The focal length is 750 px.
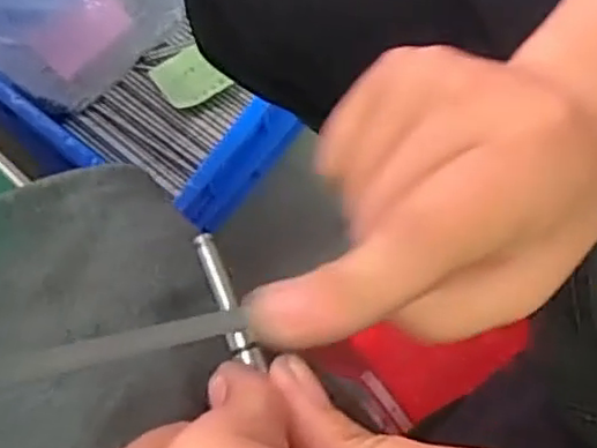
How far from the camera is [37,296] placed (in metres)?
0.170

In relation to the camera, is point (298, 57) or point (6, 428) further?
point (298, 57)

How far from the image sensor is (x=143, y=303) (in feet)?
0.558

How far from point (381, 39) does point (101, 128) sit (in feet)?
1.280

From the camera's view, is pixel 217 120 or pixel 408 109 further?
pixel 217 120

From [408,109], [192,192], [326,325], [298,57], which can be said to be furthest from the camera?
[192,192]

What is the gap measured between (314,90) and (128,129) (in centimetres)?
32.1

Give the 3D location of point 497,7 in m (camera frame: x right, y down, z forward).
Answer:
(0.120, -0.131, 0.450)

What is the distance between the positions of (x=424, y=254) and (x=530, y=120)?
39mm

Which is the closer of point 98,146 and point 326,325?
point 326,325

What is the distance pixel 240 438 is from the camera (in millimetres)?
127

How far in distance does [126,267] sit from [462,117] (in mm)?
86

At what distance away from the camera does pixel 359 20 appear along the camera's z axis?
0.482 m

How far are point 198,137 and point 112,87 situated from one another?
0.108 meters

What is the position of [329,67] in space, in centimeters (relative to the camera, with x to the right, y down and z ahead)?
(2.1, -10.6, 50.8)

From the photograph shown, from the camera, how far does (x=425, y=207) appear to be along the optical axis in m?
0.171

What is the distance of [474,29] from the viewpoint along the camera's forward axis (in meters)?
0.463

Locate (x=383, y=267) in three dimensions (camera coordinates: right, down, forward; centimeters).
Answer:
(1.9, 1.0, 16.9)

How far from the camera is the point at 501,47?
18.30 inches

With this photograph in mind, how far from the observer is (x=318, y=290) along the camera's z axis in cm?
16.7

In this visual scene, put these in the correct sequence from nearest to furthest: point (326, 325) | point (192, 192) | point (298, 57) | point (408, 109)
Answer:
point (326, 325) → point (408, 109) → point (298, 57) → point (192, 192)

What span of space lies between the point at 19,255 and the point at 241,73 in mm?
377

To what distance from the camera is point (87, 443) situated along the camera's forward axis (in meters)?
0.164
